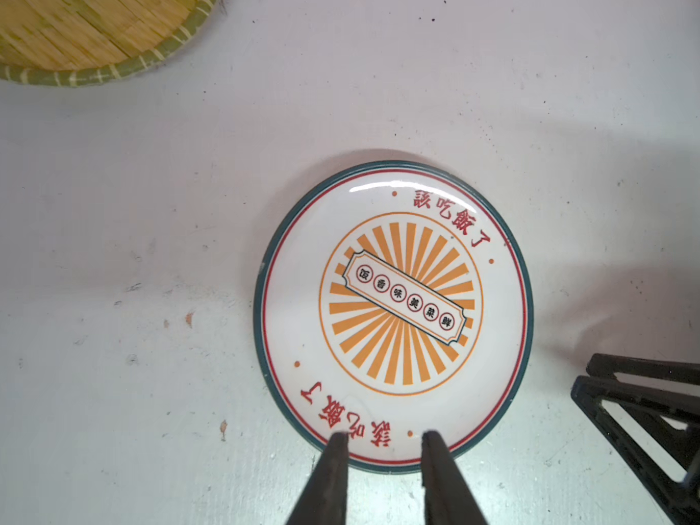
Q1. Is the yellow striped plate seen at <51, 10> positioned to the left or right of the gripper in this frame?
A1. left

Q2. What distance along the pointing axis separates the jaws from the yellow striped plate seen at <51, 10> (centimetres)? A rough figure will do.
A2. approx. 18 cm

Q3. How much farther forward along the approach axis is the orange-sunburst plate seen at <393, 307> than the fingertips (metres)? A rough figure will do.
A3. approx. 0.13 m

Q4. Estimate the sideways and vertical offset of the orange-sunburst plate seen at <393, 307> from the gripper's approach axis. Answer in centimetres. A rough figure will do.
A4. 1 cm right, 4 cm down

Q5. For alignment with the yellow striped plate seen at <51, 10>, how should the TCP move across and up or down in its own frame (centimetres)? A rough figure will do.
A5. 19 cm left, 12 cm up

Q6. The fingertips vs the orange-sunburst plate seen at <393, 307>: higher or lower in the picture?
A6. lower

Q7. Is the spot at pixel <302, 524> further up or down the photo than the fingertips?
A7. down

